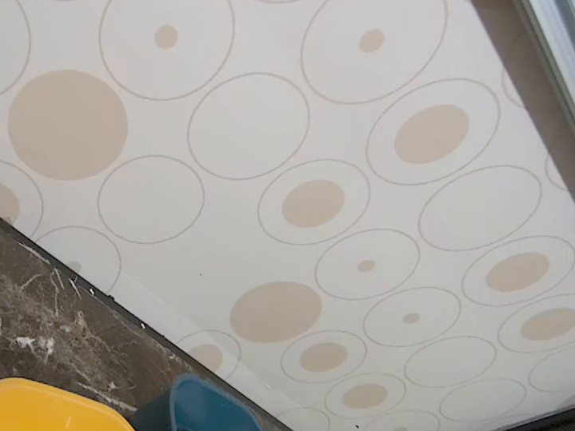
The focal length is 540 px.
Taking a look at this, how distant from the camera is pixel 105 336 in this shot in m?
0.49

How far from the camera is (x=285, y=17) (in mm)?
435

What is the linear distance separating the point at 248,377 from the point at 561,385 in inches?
15.94

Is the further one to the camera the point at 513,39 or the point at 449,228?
the point at 449,228

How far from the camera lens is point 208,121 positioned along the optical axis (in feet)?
1.56

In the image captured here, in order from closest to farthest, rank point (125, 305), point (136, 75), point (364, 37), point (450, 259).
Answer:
point (136, 75), point (364, 37), point (125, 305), point (450, 259)

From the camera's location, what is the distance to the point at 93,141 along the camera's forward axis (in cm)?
45.2

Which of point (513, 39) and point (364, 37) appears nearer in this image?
point (364, 37)

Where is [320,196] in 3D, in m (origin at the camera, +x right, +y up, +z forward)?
(0.024, 0.017, 0.560)

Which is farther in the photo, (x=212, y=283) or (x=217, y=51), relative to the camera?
(x=212, y=283)

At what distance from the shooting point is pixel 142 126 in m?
0.46

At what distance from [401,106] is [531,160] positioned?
0.459ft

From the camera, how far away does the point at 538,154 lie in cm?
58.4

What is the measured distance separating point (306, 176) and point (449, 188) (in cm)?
13.5

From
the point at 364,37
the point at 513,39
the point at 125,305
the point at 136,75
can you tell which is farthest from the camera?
the point at 125,305

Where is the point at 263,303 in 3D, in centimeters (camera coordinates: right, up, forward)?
(-3.2, -9.5, 64.5)

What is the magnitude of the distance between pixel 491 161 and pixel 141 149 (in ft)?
1.03

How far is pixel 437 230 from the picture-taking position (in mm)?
624

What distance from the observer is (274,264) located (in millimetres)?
608

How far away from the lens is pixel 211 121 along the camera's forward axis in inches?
18.71

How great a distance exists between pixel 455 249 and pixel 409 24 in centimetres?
25.8

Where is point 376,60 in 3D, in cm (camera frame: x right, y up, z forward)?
(6.2, 11.5, 48.1)

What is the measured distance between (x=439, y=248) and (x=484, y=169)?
3.79 inches
